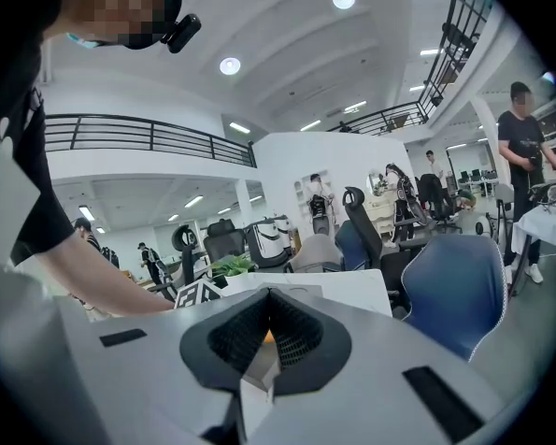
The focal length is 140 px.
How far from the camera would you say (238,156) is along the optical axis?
423.9cm

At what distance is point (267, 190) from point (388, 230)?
10.861 feet

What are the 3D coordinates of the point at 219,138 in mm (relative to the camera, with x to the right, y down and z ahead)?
(-1628, -2341, 3399)

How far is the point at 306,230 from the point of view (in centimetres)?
332.8

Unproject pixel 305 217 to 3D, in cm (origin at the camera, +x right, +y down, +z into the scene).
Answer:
(69.4, -13.1, 356.5)

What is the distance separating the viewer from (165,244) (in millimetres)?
5359

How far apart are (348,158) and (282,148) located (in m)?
1.824

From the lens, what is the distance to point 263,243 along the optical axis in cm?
305.1

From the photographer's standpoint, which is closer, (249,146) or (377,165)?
(377,165)

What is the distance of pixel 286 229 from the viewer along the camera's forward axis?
354.8 cm

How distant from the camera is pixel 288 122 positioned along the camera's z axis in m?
6.221

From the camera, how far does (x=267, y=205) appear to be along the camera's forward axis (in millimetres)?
4178

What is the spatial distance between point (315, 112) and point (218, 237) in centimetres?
739.3

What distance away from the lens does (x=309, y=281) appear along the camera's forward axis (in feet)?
1.850

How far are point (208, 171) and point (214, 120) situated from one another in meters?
2.111

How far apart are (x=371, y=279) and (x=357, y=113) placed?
26.488 feet

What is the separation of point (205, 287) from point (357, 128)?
6233mm

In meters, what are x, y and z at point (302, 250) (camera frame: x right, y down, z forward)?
(0.236, 0.268, 1.344)

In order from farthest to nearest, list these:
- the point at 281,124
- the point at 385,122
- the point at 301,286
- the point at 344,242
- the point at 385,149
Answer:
the point at 281,124 > the point at 385,122 > the point at 385,149 > the point at 344,242 > the point at 301,286

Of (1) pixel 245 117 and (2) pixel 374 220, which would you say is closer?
(2) pixel 374 220

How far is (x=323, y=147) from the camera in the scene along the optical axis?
10.530ft

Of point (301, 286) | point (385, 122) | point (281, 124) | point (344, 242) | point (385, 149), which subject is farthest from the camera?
point (281, 124)
